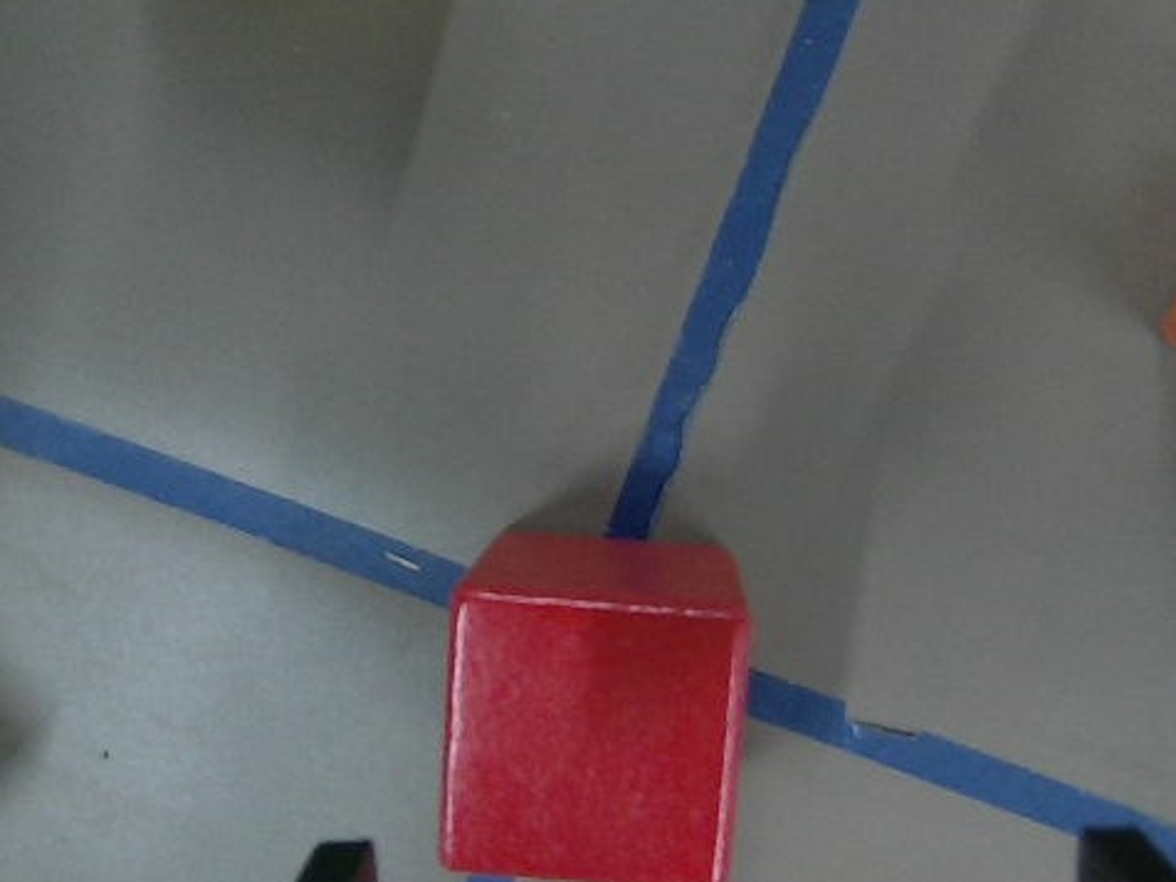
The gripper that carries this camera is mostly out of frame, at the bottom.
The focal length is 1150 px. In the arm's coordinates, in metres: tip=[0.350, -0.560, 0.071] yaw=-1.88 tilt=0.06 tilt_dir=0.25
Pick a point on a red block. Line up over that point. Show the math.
Red block: at (599, 653)
Spot straight below the gripper: (713, 784)
Error right in the picture ~ -0.018 m
Error up in the picture ~ 0.021 m
Picture right, in the arm's axes = (cos(yaw), sin(yaw)) = (cos(-1.88), sin(-1.88)) = (-0.304, -0.953)
Picture up, in the arm's axes = (-sin(yaw), cos(yaw)) = (0.953, -0.304)
Move = error right * picture right + error up * picture up = -0.018 * (-0.304, -0.953) + 0.021 * (0.953, -0.304) = (0.025, 0.011) m
Goal = tip + move = (0.350, -0.560) + (0.025, 0.011) = (0.375, -0.549) m
Length of the move = sqrt(0.025**2 + 0.011**2) = 0.027 m
Lined up before the move (within 0.02 m)? 0.027 >= 0.02, so no
